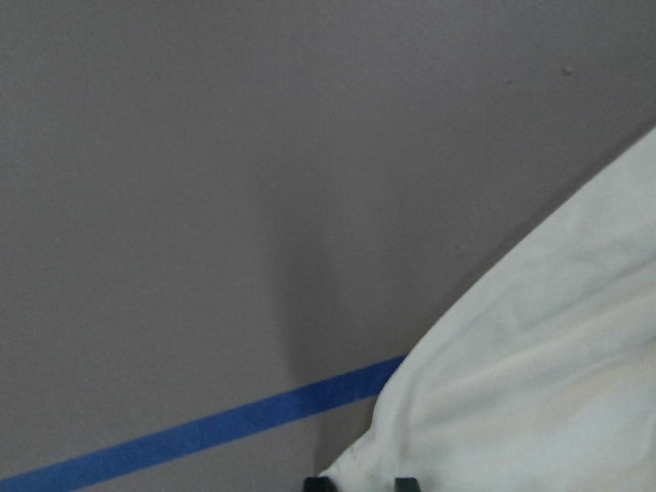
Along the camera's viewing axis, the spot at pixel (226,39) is 15 centimetres out.
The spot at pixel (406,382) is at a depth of 15 centimetres.
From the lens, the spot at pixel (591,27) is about 16 centimetres away.
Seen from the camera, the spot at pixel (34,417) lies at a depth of 15 centimetres.
